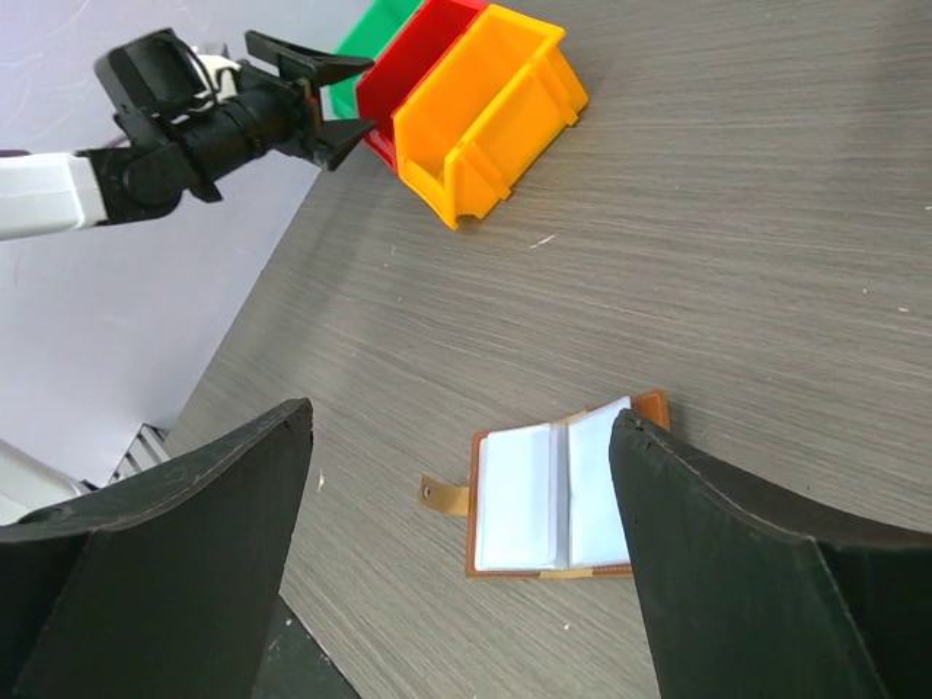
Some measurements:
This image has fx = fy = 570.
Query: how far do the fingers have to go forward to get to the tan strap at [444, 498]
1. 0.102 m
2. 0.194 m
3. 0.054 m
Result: 1
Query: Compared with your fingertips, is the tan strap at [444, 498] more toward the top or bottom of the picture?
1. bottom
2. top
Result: 1
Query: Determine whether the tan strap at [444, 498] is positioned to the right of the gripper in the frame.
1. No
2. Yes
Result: 1
